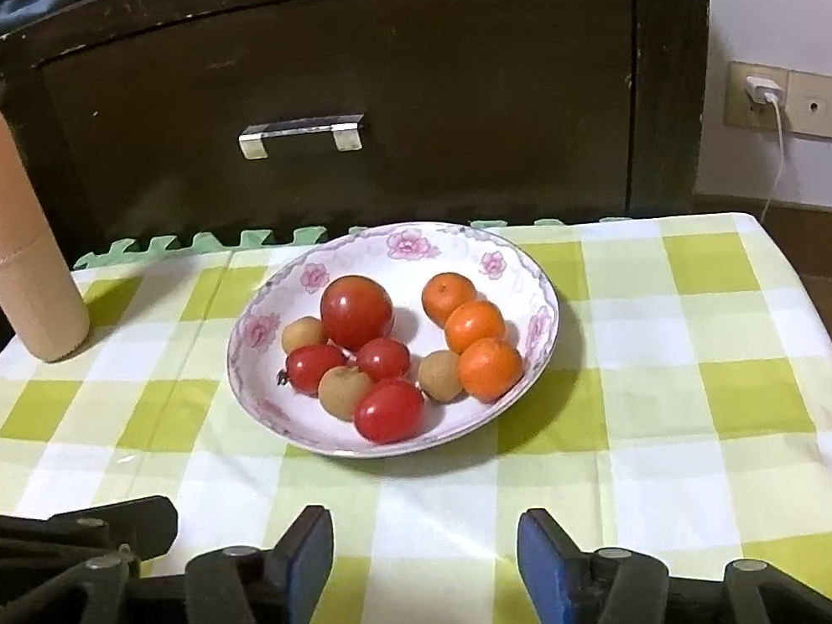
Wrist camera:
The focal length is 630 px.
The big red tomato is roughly 39 millimetres across.
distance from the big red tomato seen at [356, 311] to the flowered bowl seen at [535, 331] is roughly 99 millimetres
